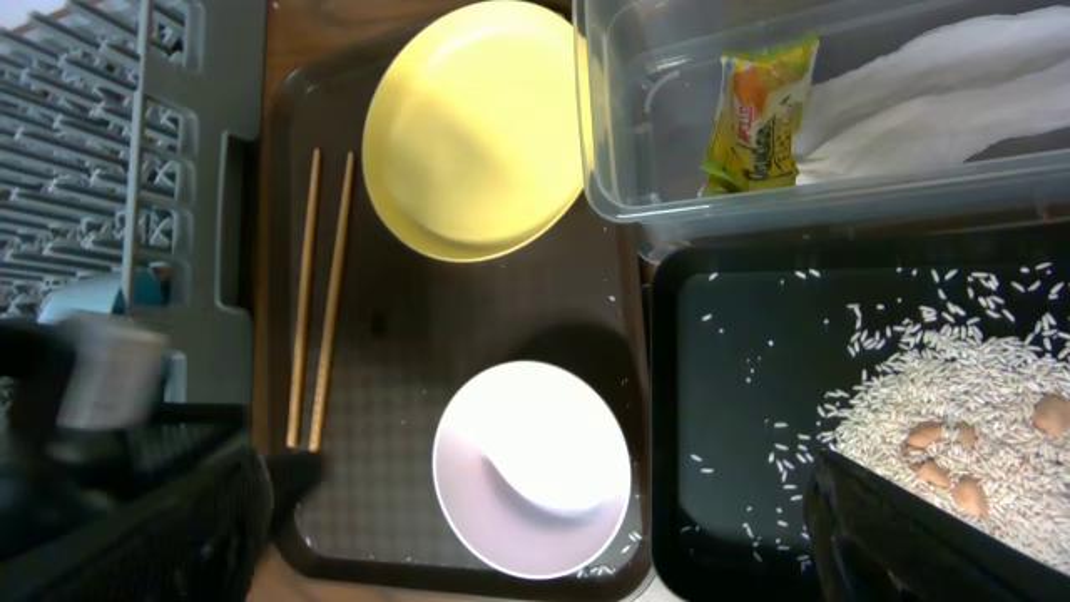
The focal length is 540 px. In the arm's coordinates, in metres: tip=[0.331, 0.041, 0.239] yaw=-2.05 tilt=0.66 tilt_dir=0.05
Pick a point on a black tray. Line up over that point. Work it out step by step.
Black tray: at (714, 408)
Going straight down, the gripper lands at: (684, 408)
Error right in the image ≈ 0.017 m
Error up in the image ≈ 0.000 m
Image right, in the arm's axes = (cos(yaw), sin(yaw)) = (cos(-2.05), sin(-2.05)) = (-0.461, -0.887)
Image up, in the arm's axes = (-sin(yaw), cos(yaw)) = (0.887, -0.461)
Move = error right × image right + error up × image up = 0.017 × (-0.461, -0.887) + 0.000 × (0.887, -0.461) = (-0.008, -0.015) m
Target = tip + move = (0.331, 0.041) + (-0.008, -0.015) = (0.323, 0.026) m
Length of the move = √((-0.008)² + (-0.015)²) = 0.017 m
Lined up to begin with (within 0.02 m)? 0.017 < 0.02, so yes
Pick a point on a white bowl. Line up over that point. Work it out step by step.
White bowl: at (532, 465)
Going straight down, the gripper lands at: (684, 408)
Error right in the image ≈ -0.096 m
Error up in the image ≈ -0.040 m
Image right, in the arm's axes = (cos(yaw), sin(yaw)) = (cos(-2.05), sin(-2.05)) = (-0.461, -0.887)
Image up, in the arm's axes = (-sin(yaw), cos(yaw)) = (0.887, -0.461)
Move = error right × image right + error up × image up = -0.096 × (-0.461, -0.887) + (-0.040) × (0.887, -0.461) = (0.009, 0.104) m
Target = tip + move = (0.331, 0.041) + (0.009, 0.104) = (0.340, 0.145) m
Length of the move = √(0.009² + 0.104²) = 0.104 m
Lined up to begin with (within 0.02 m)? 0.104 ≥ 0.02, so no
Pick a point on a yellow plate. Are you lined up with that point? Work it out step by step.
Yellow plate: at (470, 153)
Going straight down, the gripper lands at: (684, 408)
Error right in the image ≈ -0.142 m
Error up in the image ≈ 0.176 m
Image right, in the arm's axes = (cos(yaw), sin(yaw)) = (cos(-2.05), sin(-2.05)) = (-0.461, -0.887)
Image up, in the arm's axes = (-sin(yaw), cos(yaw)) = (0.887, -0.461)
Move = error right × image right + error up × image up = -0.142 × (-0.461, -0.887) + 0.176 × (0.887, -0.461) = (0.222, 0.045) m
Target = tip + move = (0.331, 0.041) + (0.222, 0.045) = (0.553, 0.086) m
Length of the move = √(0.222² + 0.045²) = 0.227 m
Lined up (within 0.02 m)? 0.227 ≥ 0.02, so no
